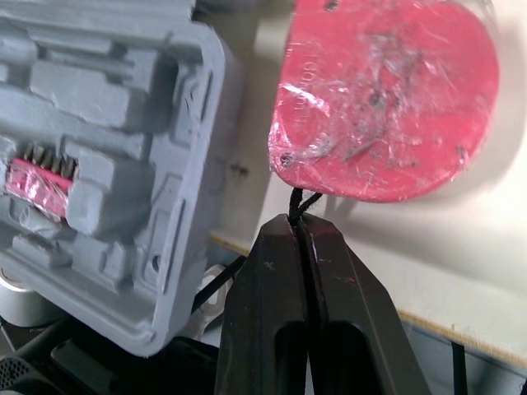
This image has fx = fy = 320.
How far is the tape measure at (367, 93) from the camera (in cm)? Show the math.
Real size ≈ 5.5 cm
Opposite edges: (280, 78), (490, 116)
Size in the image = √((490 - 280)² + (116 - 78)²) = 213 px
Distance from the camera = focal length · real size / size in the image = 320 · 5.5 / 213 = 8.3 cm
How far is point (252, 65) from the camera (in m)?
0.115
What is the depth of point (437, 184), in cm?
8.1
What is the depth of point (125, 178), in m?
0.130
